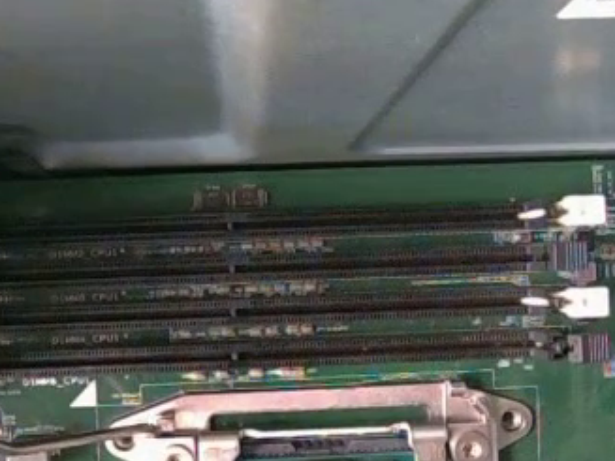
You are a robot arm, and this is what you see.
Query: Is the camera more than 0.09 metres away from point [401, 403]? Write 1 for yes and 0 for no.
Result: 1
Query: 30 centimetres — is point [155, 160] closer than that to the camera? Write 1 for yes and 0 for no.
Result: 1
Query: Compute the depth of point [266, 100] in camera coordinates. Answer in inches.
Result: 4.8 inches
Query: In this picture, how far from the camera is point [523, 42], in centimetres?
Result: 9.4 centimetres
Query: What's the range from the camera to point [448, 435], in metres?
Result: 0.175 metres
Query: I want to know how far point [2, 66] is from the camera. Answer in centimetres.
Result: 10.7 centimetres
